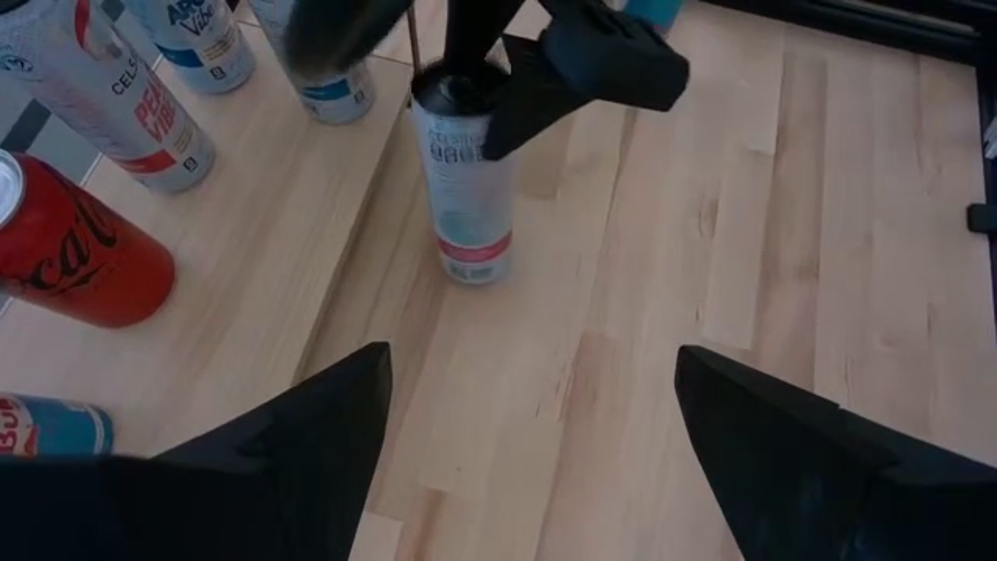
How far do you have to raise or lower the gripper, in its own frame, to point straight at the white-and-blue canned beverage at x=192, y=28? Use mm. up 103 mm
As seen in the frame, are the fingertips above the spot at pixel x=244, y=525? yep
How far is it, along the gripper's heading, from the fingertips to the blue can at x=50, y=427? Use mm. 123 mm
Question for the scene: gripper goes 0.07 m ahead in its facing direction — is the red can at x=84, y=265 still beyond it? yep
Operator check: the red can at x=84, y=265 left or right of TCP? left
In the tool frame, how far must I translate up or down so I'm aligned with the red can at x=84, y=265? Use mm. down 24 mm
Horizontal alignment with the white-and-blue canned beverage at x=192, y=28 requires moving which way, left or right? left
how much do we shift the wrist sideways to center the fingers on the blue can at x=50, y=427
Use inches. left 9.7 in
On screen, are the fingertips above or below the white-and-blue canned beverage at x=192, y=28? below
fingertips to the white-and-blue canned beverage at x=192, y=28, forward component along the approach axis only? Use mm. 273 mm
